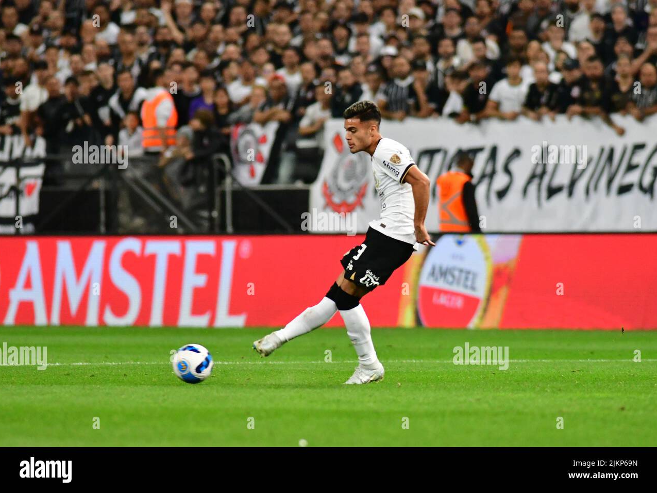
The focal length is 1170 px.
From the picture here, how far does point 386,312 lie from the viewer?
17.4 m

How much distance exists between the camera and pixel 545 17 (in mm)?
20015

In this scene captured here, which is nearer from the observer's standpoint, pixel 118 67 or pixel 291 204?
pixel 291 204

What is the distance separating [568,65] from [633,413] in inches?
448

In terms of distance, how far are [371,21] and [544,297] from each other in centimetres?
707

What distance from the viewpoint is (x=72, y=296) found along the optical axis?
58.3 feet

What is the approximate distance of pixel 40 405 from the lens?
8.50 metres

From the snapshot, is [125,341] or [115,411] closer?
[115,411]

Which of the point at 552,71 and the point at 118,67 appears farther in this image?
the point at 118,67

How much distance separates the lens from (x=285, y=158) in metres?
18.2

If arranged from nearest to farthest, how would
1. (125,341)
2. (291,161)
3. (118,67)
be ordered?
(125,341) < (291,161) < (118,67)

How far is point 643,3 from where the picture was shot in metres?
19.7

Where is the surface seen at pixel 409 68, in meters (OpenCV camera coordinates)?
(1.32, -2.90, 19.06)

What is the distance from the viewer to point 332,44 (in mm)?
21031

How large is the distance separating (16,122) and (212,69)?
3650 mm

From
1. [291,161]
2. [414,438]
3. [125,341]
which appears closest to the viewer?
[414,438]

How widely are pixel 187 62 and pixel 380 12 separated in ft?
12.4

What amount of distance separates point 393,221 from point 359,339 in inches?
40.5

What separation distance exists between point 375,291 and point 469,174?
2.24 meters

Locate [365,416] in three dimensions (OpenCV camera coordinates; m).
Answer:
(0.25, 1.14, 7.84)

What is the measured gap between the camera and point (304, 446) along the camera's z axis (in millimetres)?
6688

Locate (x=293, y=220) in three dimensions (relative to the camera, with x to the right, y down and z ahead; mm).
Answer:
(-539, -401, 17984)

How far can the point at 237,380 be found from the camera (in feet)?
33.7
